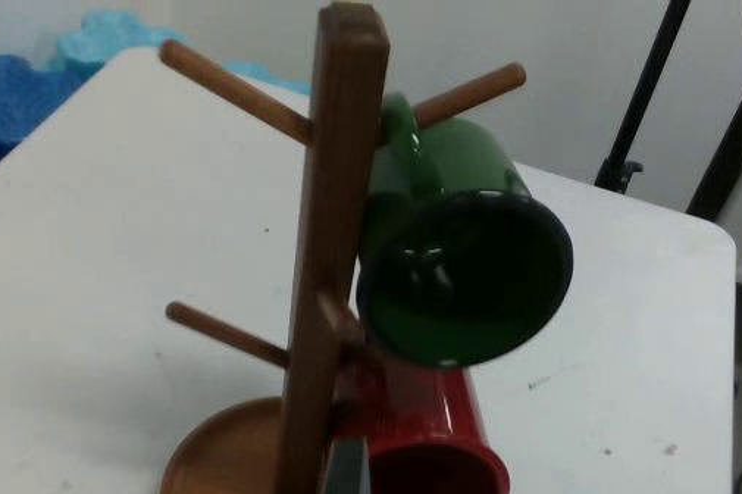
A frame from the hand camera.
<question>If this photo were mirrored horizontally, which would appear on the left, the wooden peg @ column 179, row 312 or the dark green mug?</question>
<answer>The dark green mug.</answer>
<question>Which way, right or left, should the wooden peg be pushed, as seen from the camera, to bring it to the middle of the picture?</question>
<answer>Right.</answer>
